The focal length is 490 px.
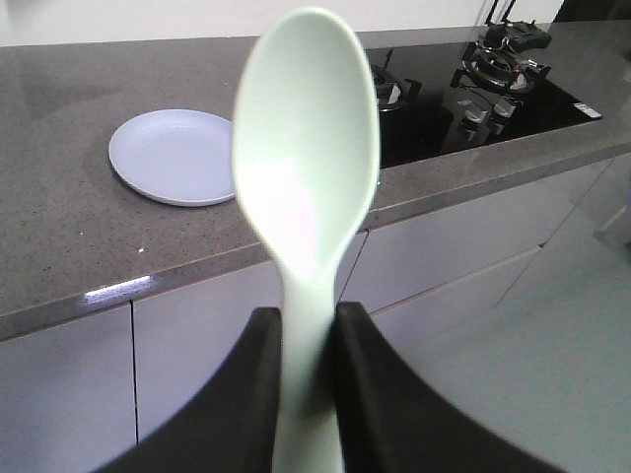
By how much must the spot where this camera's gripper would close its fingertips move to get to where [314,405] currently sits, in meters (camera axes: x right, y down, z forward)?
(0.002, 0.014, -0.009)

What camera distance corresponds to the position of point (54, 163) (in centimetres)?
69.3

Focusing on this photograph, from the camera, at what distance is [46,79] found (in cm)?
83.6

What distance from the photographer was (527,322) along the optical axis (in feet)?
5.794

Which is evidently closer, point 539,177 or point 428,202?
point 428,202

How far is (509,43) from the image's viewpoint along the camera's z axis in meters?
1.324

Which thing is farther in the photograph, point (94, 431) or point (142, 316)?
point (94, 431)

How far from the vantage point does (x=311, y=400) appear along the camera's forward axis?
111 millimetres

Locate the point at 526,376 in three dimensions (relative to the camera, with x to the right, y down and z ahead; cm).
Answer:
(71.5, 53.7, 158.8)

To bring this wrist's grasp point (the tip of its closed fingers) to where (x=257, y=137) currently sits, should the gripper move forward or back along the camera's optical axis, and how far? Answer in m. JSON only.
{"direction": "forward", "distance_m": 0.021}

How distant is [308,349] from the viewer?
112 mm

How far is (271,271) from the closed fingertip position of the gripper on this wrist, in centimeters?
62.7

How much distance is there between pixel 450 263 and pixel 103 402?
761mm

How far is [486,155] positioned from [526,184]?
13.2 centimetres

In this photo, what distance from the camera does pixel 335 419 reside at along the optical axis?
116 millimetres

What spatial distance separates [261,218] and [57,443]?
825 millimetres

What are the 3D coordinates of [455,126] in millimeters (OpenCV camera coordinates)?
(307, -174, 1008)

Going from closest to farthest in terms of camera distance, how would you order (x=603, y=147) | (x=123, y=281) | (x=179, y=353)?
(x=123, y=281)
(x=179, y=353)
(x=603, y=147)

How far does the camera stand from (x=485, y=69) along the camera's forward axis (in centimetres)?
120.4

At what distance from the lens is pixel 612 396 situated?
1.599 meters

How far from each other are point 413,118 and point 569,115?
1.431 feet

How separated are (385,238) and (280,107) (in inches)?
29.24

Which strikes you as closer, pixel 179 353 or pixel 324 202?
pixel 324 202

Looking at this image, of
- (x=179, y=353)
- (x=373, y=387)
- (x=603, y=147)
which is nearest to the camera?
(x=373, y=387)

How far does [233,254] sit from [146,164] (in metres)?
0.198

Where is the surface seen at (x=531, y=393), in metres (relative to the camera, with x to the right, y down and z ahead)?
(0.711, 0.576, 1.547)

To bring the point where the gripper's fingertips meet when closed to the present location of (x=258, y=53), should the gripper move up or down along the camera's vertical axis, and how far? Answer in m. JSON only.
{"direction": "up", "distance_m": 0.075}
